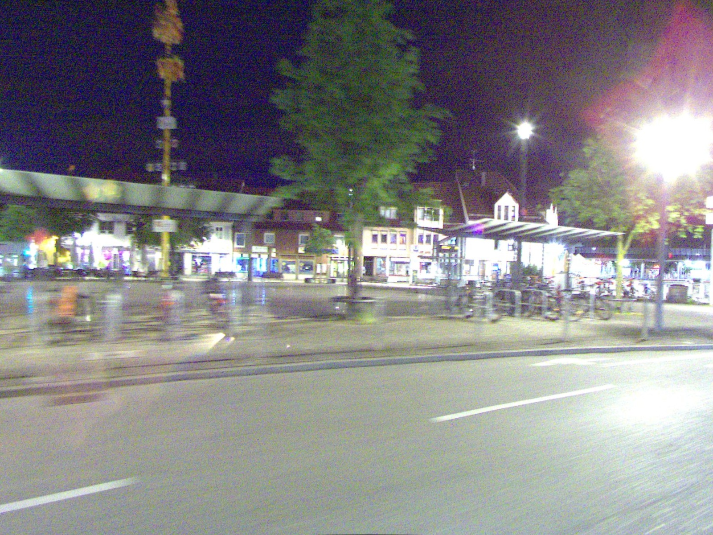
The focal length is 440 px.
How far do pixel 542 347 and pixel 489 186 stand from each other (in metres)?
50.5

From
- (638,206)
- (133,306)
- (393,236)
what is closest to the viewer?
(133,306)

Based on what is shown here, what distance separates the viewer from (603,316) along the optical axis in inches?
495

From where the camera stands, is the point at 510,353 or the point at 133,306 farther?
the point at 133,306

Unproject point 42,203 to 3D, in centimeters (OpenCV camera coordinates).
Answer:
(-559, -109, 800)

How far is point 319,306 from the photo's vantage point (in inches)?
536

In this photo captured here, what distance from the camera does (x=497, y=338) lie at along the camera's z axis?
8.46 meters

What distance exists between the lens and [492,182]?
183 feet

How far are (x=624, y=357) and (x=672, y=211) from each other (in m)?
8.86

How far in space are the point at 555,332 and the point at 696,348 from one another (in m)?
2.58

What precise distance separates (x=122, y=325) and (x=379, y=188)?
20.2 ft

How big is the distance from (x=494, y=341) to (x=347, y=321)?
136 inches

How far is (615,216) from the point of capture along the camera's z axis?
15227 millimetres

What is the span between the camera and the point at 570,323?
10.8 metres

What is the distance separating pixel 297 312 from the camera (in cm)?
1180

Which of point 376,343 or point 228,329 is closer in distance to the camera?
point 376,343

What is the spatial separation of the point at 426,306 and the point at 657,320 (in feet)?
21.5

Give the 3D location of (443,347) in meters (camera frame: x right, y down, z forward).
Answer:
(1.52, 1.35, 7.61)

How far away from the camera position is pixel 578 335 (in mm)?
8973

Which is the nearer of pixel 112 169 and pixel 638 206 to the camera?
pixel 638 206

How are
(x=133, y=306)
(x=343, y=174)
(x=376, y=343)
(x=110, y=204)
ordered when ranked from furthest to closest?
(x=133, y=306) > (x=343, y=174) > (x=110, y=204) > (x=376, y=343)

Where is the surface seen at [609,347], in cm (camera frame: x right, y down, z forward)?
(488, 149, 830)

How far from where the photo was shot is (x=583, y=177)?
14730mm
